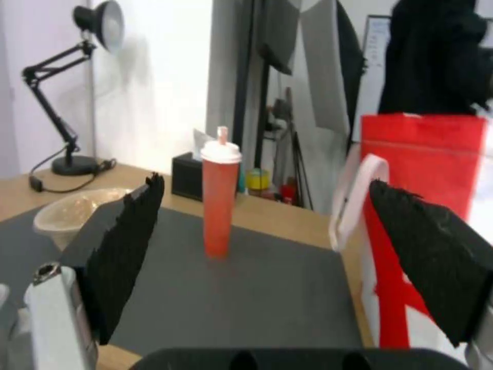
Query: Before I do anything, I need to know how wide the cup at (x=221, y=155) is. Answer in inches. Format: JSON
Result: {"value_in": 2.7}
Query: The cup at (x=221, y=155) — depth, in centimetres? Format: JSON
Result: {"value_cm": 50.3}
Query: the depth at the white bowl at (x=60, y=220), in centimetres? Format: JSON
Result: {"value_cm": 51.2}
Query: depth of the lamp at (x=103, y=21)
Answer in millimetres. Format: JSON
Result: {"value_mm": 783}
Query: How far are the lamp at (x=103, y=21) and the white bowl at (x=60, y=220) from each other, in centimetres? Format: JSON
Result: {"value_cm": 52.5}
